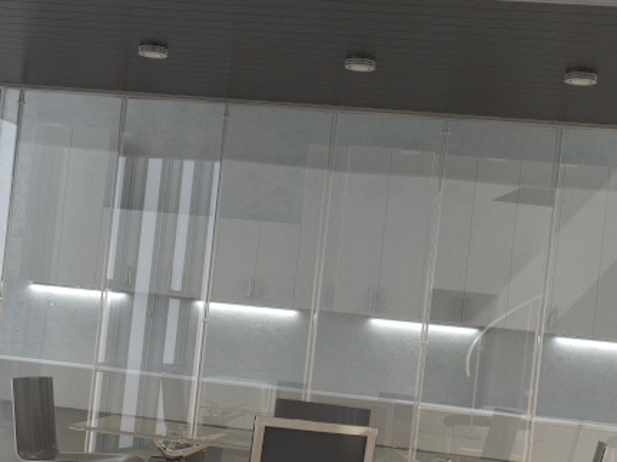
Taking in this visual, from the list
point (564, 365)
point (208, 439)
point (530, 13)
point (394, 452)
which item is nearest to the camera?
point (530, 13)

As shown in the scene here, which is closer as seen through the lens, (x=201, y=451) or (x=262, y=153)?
(x=201, y=451)

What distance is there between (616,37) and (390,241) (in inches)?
95.3

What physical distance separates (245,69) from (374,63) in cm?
80

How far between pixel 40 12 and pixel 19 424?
205cm

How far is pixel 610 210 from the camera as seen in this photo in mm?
7681

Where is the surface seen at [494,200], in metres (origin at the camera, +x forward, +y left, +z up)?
(7.74, -1.10, 0.17)

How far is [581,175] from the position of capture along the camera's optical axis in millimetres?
7728

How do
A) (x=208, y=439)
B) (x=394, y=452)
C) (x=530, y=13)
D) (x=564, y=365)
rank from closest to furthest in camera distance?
1. (x=530, y=13)
2. (x=208, y=439)
3. (x=394, y=452)
4. (x=564, y=365)

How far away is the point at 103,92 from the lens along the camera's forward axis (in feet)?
26.2

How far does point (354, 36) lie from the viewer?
19.8ft

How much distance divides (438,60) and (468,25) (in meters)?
0.73

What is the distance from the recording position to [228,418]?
7744 millimetres

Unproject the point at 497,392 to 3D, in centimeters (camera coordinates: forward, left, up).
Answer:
(764, -111, -96)

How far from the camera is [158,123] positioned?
7971 millimetres

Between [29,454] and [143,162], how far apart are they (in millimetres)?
2248

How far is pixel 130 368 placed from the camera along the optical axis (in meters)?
7.84

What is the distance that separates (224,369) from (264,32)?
8.14ft

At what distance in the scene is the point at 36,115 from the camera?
8.02 meters

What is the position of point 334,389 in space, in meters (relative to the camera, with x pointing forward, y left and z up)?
(7.73, -0.16, -0.97)

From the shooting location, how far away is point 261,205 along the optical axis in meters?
7.85

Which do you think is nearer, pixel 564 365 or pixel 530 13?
pixel 530 13
